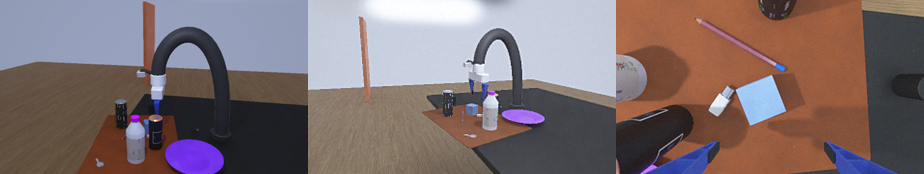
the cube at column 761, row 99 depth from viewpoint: 8 inches
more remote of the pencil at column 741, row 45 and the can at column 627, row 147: the pencil
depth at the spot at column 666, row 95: 10 inches
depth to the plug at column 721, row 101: 10 inches
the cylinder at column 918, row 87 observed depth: 8 inches
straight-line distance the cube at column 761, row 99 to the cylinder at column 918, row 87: 8 inches
